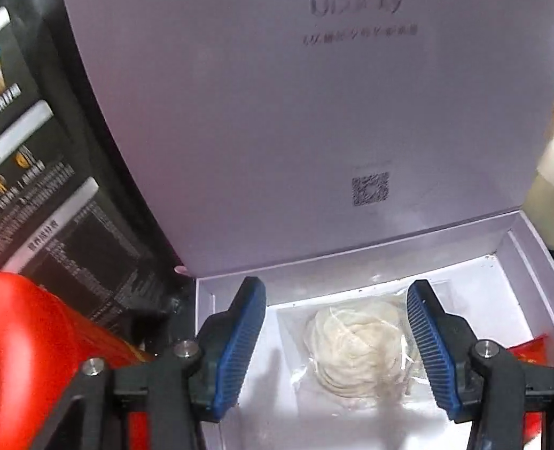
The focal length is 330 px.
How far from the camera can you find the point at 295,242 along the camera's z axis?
180 mm

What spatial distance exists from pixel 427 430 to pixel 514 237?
144mm

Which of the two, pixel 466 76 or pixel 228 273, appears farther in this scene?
pixel 228 273

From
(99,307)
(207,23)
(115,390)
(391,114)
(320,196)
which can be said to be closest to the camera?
(115,390)

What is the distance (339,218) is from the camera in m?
0.168

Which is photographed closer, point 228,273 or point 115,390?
point 115,390

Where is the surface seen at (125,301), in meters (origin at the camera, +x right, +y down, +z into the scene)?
(-0.101, 0.050, 0.195)

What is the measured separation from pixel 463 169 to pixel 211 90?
0.128m

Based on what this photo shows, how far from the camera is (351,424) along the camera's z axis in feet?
0.575

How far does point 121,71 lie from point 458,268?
0.789 ft

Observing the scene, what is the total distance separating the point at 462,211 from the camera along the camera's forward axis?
0.170 metres

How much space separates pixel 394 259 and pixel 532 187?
0.377 ft

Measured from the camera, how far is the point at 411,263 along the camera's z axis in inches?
8.00

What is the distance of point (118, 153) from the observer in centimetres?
15.9

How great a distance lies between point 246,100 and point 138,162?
2.28 inches

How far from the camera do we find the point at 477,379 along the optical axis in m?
0.065

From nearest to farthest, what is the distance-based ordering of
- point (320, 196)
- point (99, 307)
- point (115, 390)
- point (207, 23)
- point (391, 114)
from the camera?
point (115, 390) < point (207, 23) < point (391, 114) < point (320, 196) < point (99, 307)

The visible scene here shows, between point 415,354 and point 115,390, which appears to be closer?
point 115,390

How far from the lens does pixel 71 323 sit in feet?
0.389

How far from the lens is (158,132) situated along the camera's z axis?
0.129 meters

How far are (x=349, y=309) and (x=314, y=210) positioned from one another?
7.7cm

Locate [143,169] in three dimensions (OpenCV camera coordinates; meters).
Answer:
(-0.062, -0.024, 0.141)

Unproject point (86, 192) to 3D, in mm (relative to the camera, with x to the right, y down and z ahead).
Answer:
(-101, -15, 151)
